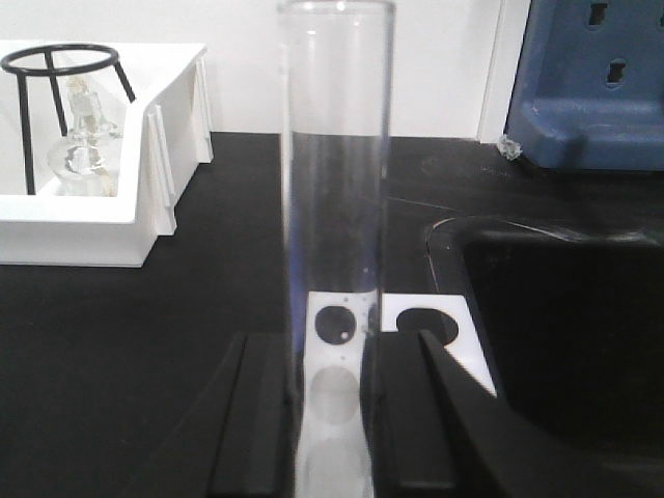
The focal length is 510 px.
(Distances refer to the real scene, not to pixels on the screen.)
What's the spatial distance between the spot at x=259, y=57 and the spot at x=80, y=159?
23.0 centimeters.
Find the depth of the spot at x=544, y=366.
50.8 centimeters.
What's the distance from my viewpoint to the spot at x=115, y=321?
33.5 centimeters.
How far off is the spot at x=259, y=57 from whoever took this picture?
55.9 centimeters.
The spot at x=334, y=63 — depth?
8.3 centimeters.
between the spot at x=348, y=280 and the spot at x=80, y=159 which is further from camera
The spot at x=80, y=159.
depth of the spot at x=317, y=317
9.7 centimeters.
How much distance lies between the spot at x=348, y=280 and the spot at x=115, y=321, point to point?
28.3 centimeters.
